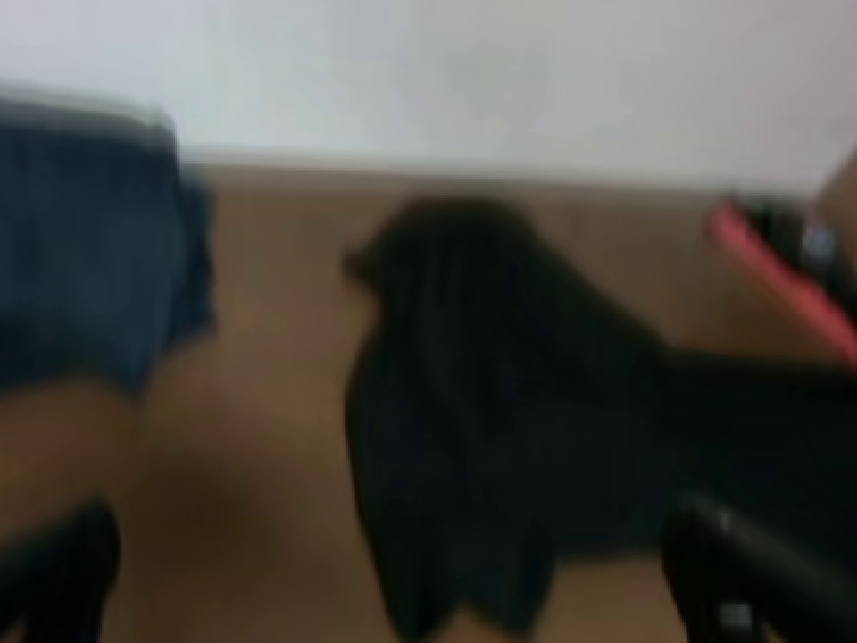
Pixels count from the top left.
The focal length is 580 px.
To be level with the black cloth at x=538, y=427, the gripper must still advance 12 in.
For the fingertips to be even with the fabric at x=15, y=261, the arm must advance 10 in.
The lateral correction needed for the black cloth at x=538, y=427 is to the right.
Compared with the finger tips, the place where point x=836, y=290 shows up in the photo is higher.
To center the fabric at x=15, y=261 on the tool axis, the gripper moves 9 in to the left and 2 in down.
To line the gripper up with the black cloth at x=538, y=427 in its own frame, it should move 5 in to the right and 8 in down.
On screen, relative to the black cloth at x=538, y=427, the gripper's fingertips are lower.
